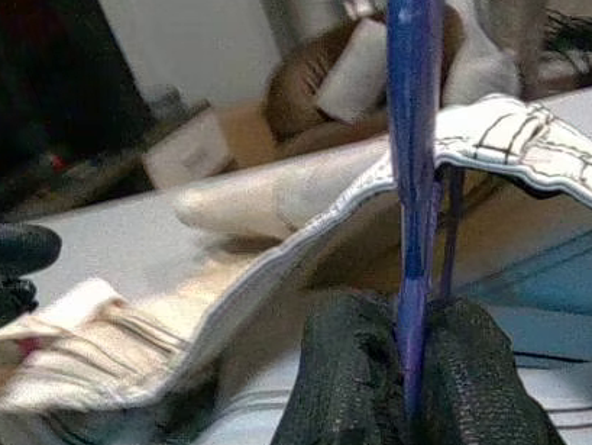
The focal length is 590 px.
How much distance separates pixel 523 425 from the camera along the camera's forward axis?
60 mm

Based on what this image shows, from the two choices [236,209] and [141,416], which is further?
[236,209]

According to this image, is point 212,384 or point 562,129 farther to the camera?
point 212,384

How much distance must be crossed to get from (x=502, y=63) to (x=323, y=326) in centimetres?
128.0

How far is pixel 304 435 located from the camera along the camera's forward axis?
6.2cm

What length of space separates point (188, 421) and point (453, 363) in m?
0.242

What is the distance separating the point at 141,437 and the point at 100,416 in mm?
36

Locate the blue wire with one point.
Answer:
[413, 96]

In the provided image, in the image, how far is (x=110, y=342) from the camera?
0.351 m

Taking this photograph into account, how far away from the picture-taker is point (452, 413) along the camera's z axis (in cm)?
6.4

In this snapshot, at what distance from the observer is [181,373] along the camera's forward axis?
26.1cm

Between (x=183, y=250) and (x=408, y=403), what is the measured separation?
541 millimetres

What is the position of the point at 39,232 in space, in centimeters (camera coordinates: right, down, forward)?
(-10.0, 0.5, 24.1)

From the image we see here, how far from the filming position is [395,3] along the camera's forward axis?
70 millimetres

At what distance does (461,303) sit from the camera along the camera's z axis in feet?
0.281

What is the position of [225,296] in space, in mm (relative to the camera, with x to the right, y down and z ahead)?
(-26, 28, 219)

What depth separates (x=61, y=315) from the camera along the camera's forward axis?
0.391 meters

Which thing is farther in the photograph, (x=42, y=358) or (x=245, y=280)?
(x=42, y=358)
